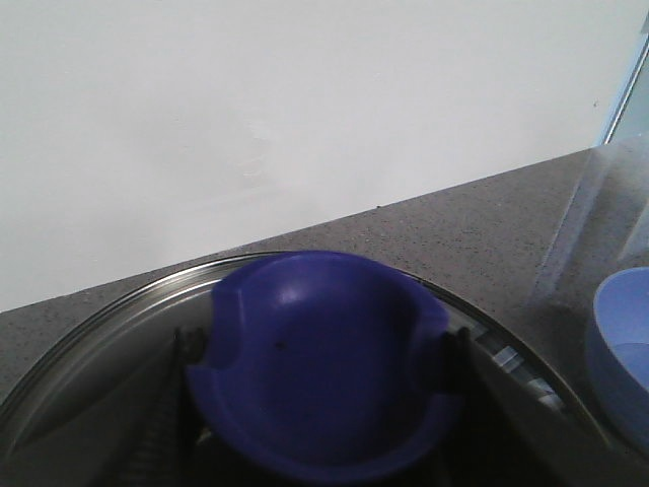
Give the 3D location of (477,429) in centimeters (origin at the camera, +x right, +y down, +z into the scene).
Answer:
(2.9, 3.9, 9.6)

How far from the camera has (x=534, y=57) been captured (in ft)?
1.677

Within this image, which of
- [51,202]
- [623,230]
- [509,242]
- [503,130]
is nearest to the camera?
[51,202]

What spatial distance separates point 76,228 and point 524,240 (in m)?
0.384

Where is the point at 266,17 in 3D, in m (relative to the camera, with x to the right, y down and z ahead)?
(-0.040, -0.139, 0.340)

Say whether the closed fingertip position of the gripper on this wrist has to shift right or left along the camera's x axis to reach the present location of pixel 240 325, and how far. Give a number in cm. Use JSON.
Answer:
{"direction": "left", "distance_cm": 1.8}

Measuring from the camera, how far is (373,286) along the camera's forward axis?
0.121 meters

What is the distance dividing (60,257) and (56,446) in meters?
0.319

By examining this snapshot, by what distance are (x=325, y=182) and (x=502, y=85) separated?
214 millimetres

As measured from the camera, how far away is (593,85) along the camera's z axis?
595 mm

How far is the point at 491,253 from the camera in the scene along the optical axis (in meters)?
0.459

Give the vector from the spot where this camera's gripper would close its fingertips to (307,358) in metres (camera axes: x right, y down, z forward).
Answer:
(-0.003, -0.003, -0.004)

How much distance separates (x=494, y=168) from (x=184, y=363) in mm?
532

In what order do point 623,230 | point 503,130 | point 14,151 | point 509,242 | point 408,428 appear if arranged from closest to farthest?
point 408,428 < point 14,151 < point 509,242 < point 623,230 < point 503,130

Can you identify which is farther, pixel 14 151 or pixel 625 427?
pixel 14 151

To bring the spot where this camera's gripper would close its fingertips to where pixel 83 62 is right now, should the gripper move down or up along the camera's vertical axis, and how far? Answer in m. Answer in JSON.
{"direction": "up", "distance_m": 0.127}

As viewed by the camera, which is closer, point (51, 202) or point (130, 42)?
point (130, 42)

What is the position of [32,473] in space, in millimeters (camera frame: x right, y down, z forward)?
(-36, 31, 62)

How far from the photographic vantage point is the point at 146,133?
1.107ft

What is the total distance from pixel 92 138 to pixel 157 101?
0.047 m

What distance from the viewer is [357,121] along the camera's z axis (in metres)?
0.431

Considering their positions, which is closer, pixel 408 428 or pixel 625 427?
pixel 408 428

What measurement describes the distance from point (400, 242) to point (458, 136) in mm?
140

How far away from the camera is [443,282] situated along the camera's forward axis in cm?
41.9

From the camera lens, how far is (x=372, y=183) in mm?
485

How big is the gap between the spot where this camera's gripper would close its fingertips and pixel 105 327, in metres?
0.091

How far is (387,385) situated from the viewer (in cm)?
10.9
